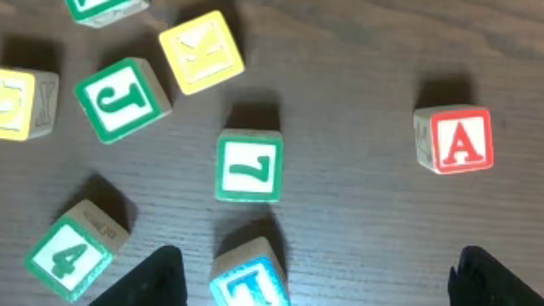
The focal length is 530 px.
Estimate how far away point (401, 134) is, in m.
0.279
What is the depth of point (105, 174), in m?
0.264
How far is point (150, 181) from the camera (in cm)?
26.6
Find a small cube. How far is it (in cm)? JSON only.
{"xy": [248, 280], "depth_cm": 24.2}
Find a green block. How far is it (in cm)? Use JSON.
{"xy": [251, 148], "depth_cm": 24.1}
